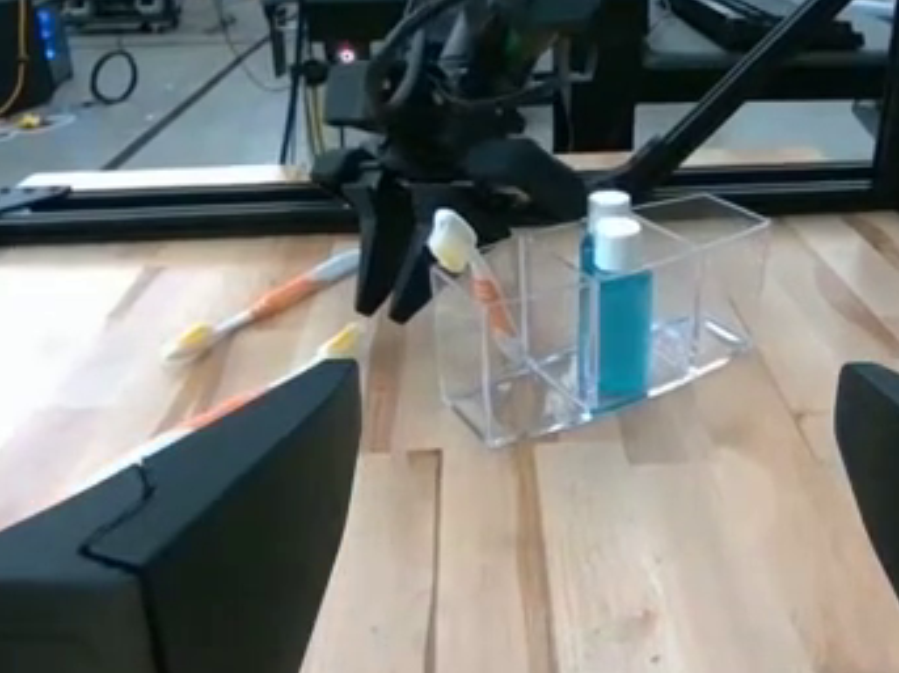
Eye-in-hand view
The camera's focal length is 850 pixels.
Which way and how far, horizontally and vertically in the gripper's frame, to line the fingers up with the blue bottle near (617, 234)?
Right by 0.033m and down by 0.078m.
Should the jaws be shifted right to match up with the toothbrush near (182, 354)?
No.
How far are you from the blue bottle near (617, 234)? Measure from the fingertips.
0.300m.
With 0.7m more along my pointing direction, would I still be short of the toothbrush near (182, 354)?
No.
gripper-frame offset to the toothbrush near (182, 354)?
Left by 0.208m, down by 0.170m and forward by 0.340m.
